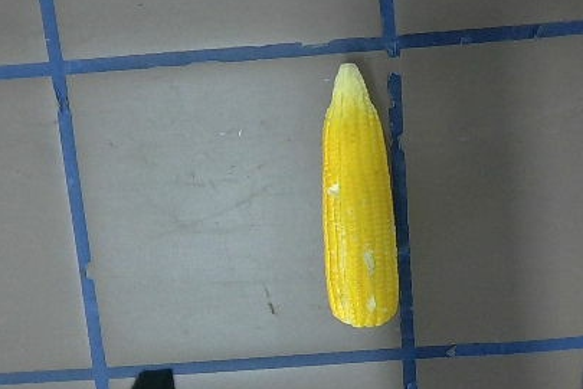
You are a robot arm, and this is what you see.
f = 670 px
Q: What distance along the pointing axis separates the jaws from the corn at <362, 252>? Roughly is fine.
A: Looks like 28 centimetres.
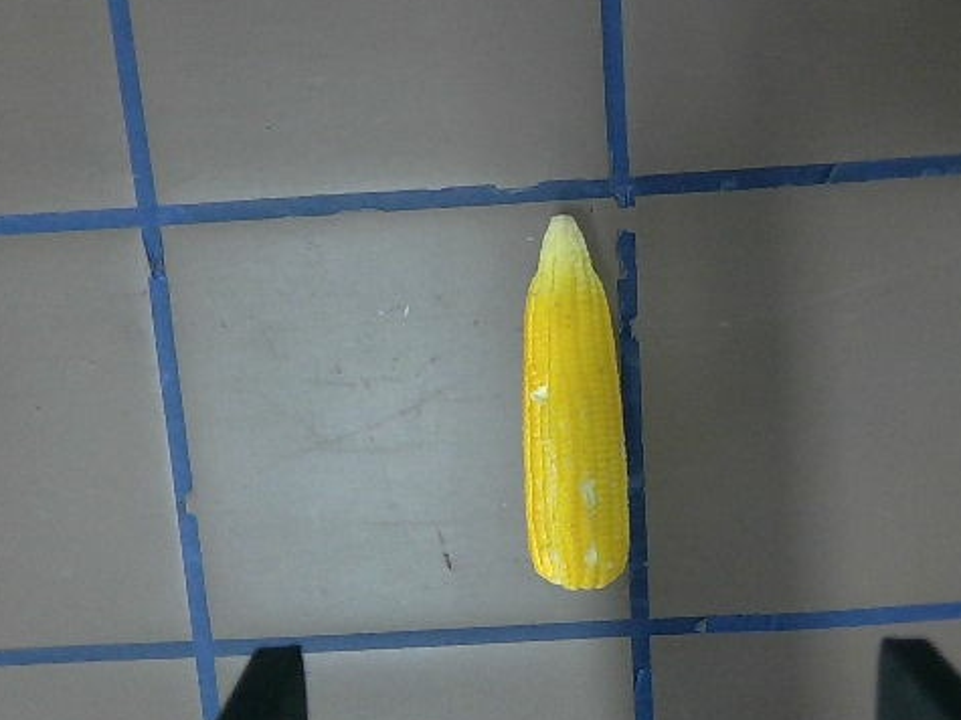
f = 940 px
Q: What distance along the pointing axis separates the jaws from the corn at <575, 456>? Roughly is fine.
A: Looks like 28 centimetres.
